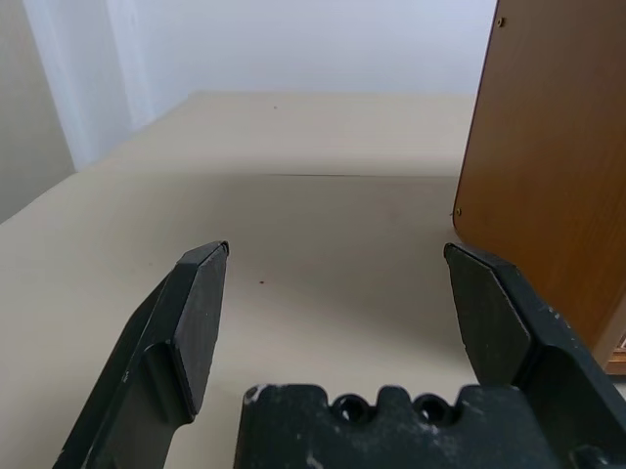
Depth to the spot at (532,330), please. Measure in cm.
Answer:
The spot at (532,330) sits about 7 cm away.
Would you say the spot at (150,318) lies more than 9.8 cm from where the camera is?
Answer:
no
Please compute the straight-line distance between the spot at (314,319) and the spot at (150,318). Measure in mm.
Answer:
About 148 mm, straight-line.
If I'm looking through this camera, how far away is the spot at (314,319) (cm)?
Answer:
The depth is 21 cm.
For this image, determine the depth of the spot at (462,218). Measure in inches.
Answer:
Approximately 11 in.
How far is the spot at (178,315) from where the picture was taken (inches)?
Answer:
The depth is 3 in.
